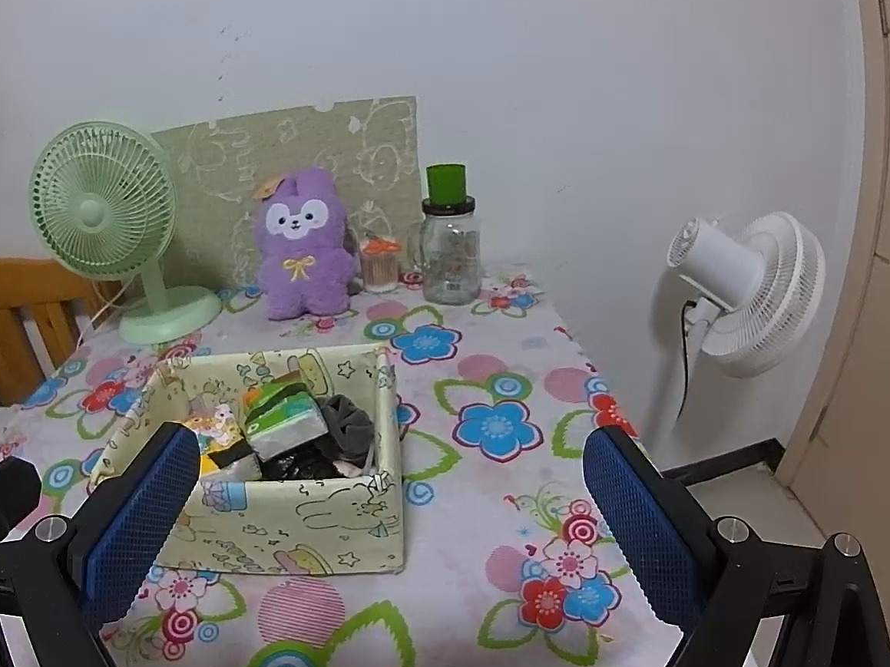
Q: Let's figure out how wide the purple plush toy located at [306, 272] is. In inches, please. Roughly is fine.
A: Best guess: 5 inches.
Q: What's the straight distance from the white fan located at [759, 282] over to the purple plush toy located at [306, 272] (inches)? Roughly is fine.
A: Just about 27 inches.
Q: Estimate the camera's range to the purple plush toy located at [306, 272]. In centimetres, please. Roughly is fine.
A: Roughly 63 centimetres.
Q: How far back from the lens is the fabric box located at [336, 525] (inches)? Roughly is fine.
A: It's 10 inches away.
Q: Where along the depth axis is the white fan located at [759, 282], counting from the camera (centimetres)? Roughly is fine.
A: Looks like 57 centimetres.
